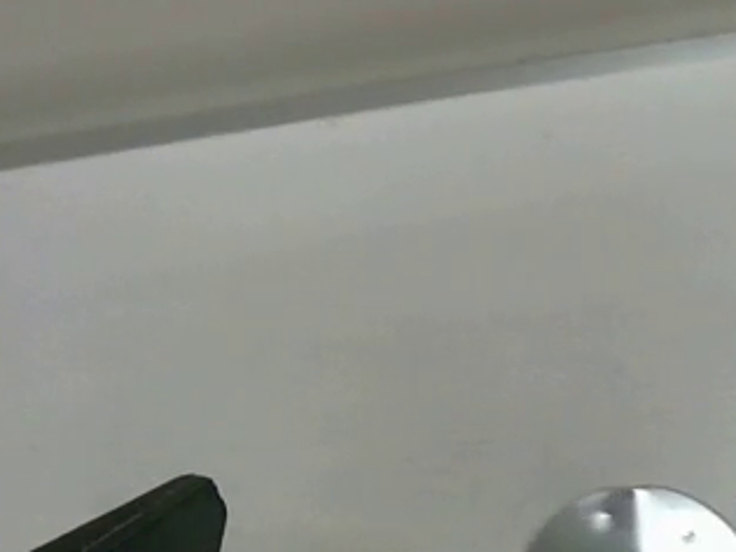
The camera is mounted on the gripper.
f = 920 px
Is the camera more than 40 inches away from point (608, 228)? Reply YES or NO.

NO

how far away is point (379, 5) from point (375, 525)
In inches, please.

9.8

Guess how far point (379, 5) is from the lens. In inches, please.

18.4

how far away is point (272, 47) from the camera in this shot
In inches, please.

19.6

